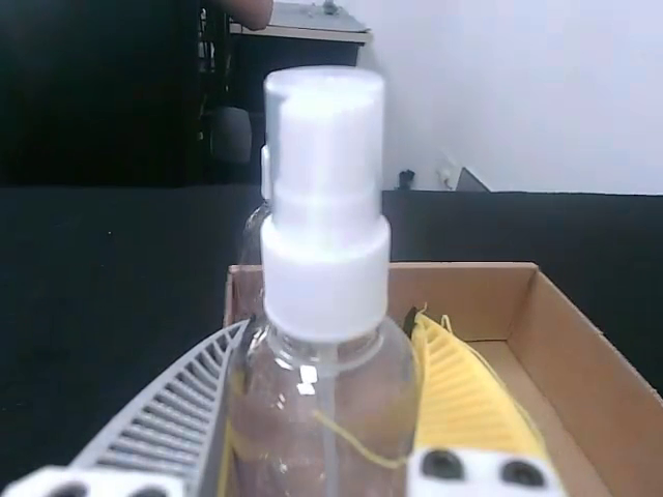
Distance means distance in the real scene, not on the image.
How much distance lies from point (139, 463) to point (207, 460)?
0.011 m

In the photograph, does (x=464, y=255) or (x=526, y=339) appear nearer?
(x=526, y=339)

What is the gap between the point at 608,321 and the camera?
31.7 cm

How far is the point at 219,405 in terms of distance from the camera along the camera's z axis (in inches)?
3.73

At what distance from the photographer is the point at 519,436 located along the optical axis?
0.085m

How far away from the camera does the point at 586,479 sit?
8.18 inches

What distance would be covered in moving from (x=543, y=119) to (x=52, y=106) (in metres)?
0.938

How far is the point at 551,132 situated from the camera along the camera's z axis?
0.998 metres

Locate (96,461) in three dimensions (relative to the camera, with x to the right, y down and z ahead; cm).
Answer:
(-3.6, 3.6, 7.7)

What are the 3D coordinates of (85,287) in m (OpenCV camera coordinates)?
(-0.144, 0.027, 0.289)

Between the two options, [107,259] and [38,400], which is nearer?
[38,400]

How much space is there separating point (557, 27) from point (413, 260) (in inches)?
34.13

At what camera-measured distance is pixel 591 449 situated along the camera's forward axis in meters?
0.214

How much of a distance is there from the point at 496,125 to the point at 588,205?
0.766 metres

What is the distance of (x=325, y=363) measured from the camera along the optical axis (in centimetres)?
9.3

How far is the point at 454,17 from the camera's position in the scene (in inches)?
51.82

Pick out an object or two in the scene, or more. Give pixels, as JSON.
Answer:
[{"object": "clear bottle", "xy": [322, 415]}]
